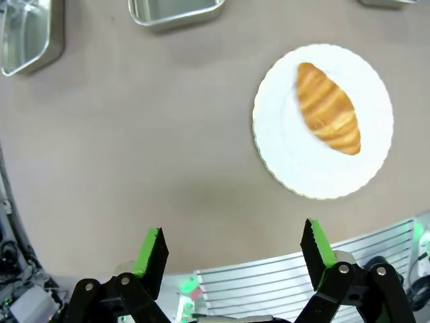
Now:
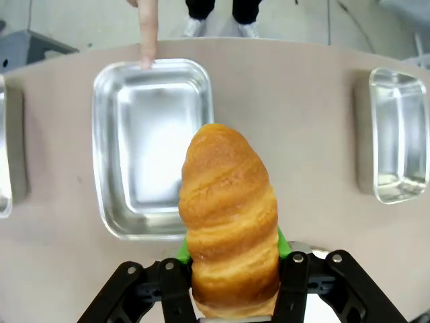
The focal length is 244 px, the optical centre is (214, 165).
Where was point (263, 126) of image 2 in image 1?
out of view
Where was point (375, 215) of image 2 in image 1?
[386, 29]
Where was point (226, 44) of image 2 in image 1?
out of view
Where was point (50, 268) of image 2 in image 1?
[79, 116]
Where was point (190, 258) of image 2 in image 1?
on the gripper
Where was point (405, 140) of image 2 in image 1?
out of view
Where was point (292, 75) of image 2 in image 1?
out of view
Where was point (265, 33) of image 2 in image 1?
out of view
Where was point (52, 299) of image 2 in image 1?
[77, 158]
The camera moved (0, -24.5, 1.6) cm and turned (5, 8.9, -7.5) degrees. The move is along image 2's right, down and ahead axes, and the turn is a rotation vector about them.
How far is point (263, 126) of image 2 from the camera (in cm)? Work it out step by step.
Same point in image 1: out of view, so can't triangulate
Estimated depth ≈ 30.4 cm
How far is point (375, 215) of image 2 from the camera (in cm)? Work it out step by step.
Same point in image 1: (386, 29)
Lens distortion: too large to triangulate
Estimated depth ≈ 33.4 cm
